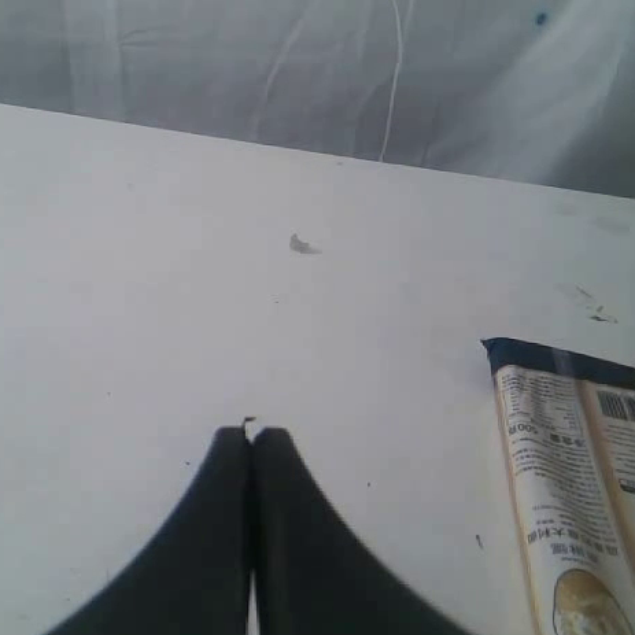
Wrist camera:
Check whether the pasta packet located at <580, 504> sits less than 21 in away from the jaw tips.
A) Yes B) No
A
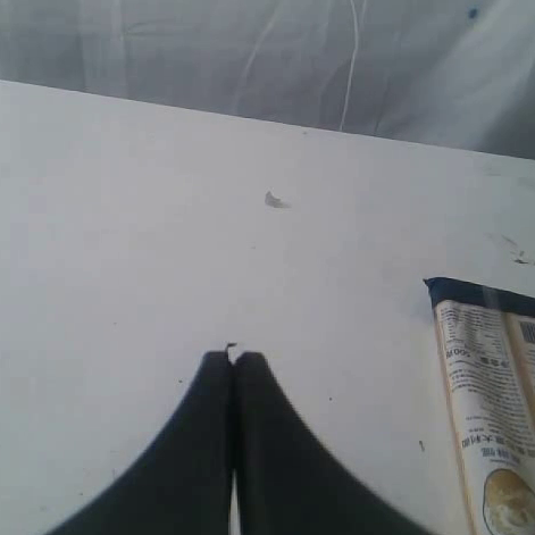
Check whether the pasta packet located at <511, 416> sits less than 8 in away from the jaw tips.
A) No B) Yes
A
